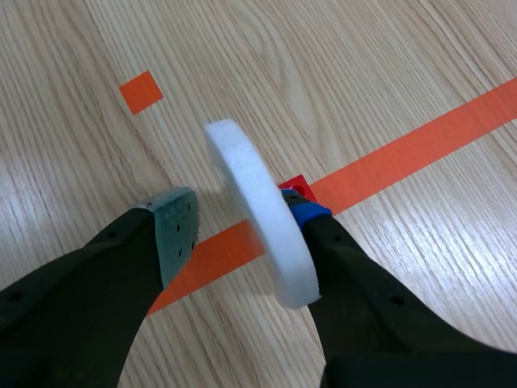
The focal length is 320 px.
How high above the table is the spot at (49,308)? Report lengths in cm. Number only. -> 11.0
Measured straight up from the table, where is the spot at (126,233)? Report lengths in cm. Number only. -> 8.8
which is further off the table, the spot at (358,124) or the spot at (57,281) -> spot at (57,281)
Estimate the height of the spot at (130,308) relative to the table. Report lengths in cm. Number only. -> 8.2
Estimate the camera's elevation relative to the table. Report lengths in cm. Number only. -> 16.7
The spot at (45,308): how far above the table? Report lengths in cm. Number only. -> 11.1
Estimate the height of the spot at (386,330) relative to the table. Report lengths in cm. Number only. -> 10.9
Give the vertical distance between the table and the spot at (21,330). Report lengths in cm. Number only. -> 11.6
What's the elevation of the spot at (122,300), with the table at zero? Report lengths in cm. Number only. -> 8.7
